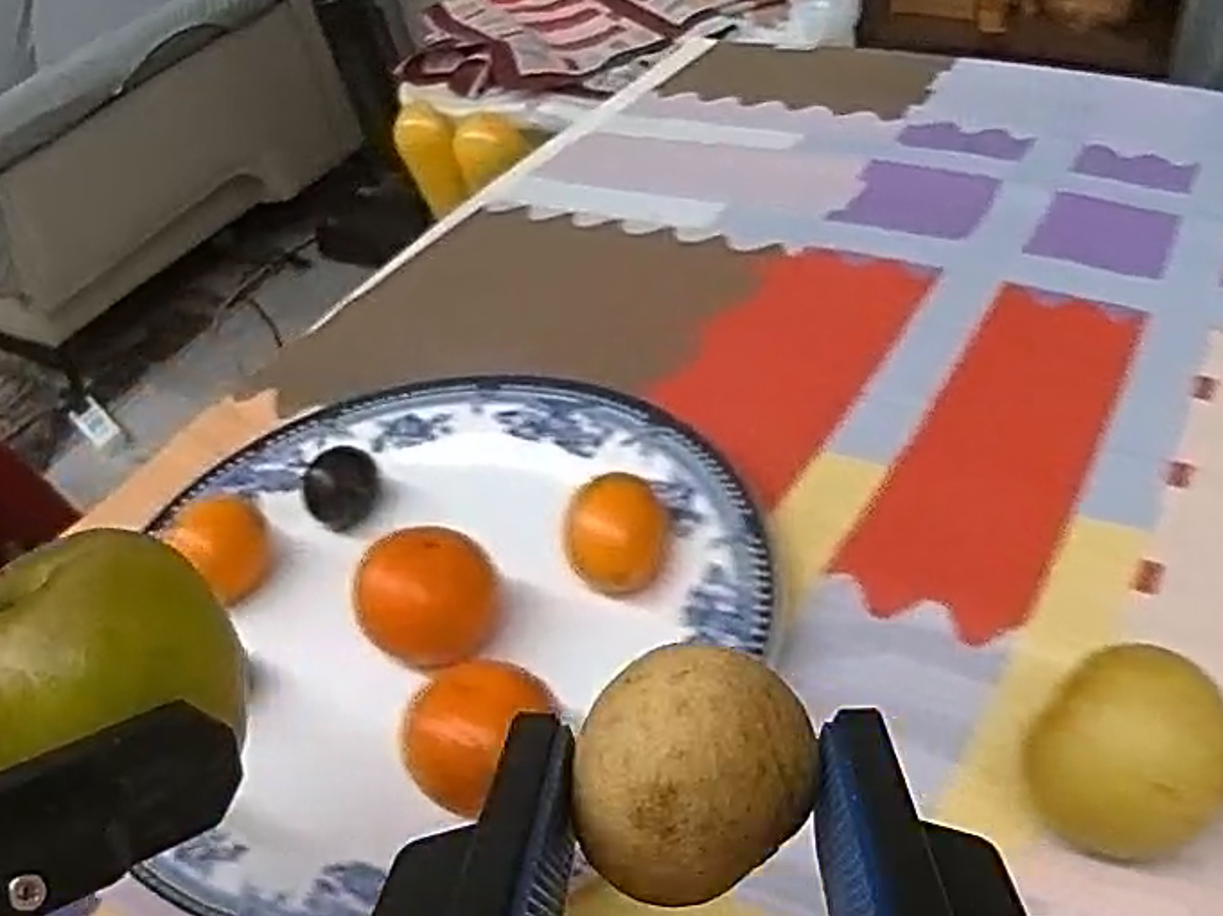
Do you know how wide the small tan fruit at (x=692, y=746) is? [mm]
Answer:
27 millimetres
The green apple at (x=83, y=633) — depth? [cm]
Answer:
13.5 centimetres
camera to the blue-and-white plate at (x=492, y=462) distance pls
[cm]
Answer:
36.8 centimetres
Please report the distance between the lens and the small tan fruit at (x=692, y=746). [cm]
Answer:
10.3 centimetres
